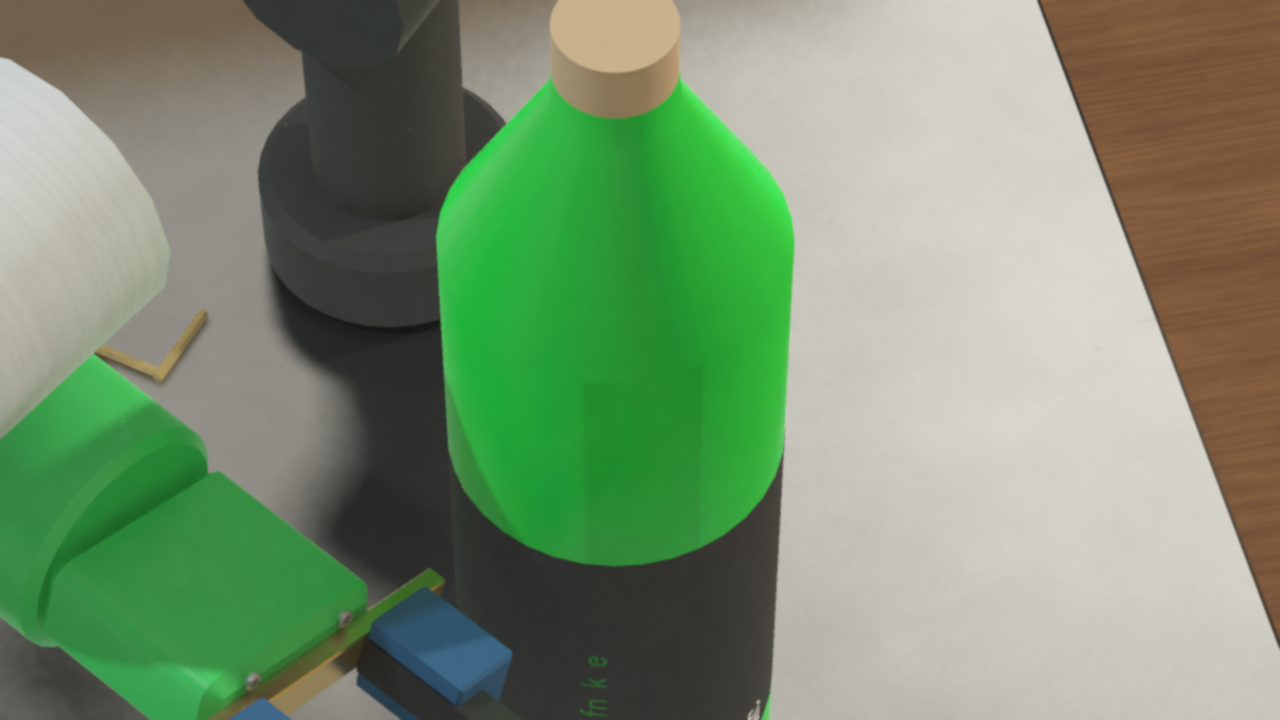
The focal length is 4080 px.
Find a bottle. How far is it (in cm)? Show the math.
Position in the image: (618, 385)
Endpoints: (443, 360), (788, 360)
Apparent span = 788 - 443 = 345 px
Actual span ~ 8.6 cm
Depth = focal length * actual span / apparent span = 4080 * 8.6 / 345 = 101.7 cm
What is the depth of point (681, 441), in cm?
99.9
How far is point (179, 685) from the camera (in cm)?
98.7
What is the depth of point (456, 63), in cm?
122.9
